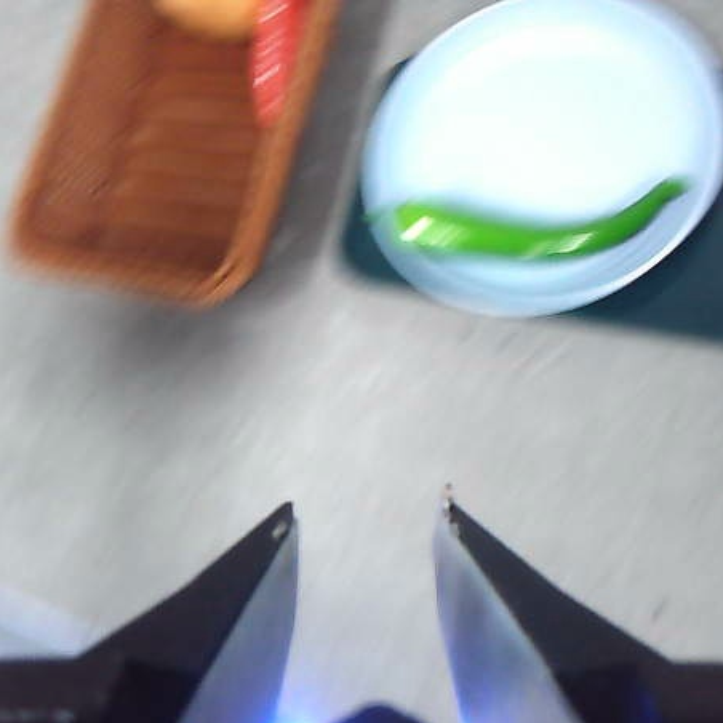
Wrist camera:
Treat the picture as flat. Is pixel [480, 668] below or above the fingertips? below
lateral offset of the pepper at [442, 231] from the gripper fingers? 4.2 centimeters to the right
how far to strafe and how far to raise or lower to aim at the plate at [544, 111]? 10.8 centimeters to the right and 6.6 centimeters up
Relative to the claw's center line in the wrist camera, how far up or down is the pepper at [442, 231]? 0.4 centimeters up
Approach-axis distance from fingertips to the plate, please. approximately 36.7 centimeters
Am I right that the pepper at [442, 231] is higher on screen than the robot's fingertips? yes
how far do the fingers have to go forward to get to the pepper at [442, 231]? approximately 30.7 centimeters
